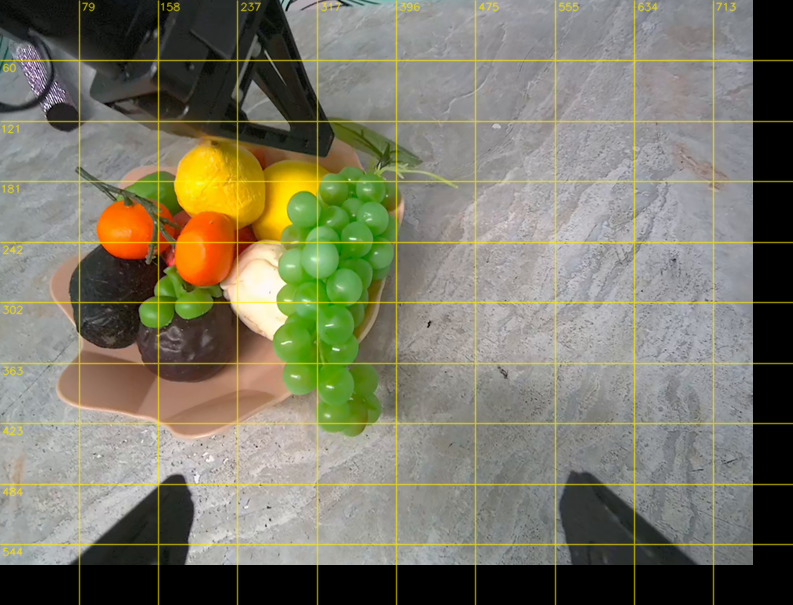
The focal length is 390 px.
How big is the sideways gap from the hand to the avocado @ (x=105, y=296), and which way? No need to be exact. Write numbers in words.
left: seventeen centimetres

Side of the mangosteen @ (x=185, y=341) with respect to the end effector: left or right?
left

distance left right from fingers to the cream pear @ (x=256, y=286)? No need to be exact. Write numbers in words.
left: seven centimetres

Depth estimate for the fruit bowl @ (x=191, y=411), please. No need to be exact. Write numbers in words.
twenty-three centimetres

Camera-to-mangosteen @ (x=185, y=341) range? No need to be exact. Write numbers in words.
twenty-three centimetres

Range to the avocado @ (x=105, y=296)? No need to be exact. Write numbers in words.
twenty-four centimetres

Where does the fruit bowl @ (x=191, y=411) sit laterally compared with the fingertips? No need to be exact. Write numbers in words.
left: eleven centimetres

